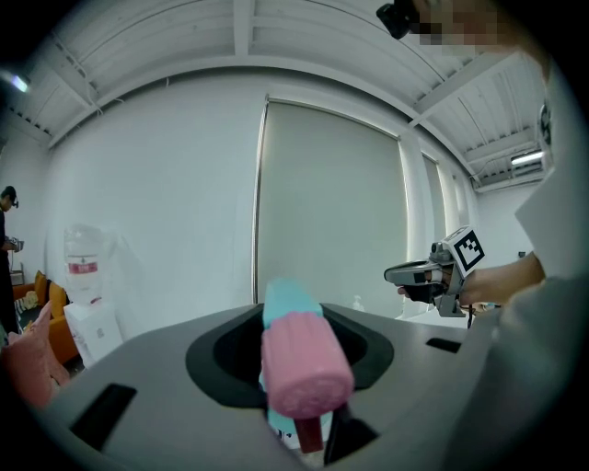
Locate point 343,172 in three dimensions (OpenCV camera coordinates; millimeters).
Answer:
(415, -527, 1070)

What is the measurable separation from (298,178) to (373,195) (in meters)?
0.693

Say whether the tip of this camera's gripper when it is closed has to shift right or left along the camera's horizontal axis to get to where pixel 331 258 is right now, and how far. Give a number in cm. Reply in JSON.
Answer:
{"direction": "right", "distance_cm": 26.9}

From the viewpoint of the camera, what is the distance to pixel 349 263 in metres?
1.025

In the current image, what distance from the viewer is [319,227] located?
3.245 feet

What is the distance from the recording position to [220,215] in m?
0.710

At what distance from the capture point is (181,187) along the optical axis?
666 millimetres

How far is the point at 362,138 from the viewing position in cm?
115.7

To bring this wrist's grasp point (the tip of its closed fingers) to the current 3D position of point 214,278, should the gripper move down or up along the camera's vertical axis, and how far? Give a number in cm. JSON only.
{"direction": "down", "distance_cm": 18.3}

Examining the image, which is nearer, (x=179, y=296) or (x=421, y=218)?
(x=179, y=296)

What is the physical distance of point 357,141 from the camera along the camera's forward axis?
1.139m

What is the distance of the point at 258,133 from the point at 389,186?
1269 millimetres

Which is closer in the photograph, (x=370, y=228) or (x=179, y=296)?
(x=179, y=296)

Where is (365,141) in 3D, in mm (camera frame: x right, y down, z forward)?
(730, -961, 1165)

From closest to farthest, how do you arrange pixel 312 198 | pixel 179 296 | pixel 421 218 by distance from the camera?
pixel 179 296 < pixel 312 198 < pixel 421 218

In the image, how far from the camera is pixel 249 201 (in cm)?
74.7

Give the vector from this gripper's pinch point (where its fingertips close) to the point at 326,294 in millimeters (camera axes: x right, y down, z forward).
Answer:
(229, 389, 856)

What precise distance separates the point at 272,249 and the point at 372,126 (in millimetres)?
1675

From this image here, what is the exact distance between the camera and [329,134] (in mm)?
1071

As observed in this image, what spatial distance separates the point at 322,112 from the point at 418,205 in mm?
1359

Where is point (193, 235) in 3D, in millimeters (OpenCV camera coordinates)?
(-555, 4, 671)

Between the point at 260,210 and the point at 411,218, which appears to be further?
the point at 411,218

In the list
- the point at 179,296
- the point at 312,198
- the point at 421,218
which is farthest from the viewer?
the point at 421,218

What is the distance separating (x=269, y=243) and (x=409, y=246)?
1404 millimetres

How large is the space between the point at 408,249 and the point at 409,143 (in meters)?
1.257

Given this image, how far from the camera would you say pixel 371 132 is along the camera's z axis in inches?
47.22

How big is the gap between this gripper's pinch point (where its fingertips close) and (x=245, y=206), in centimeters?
72.3
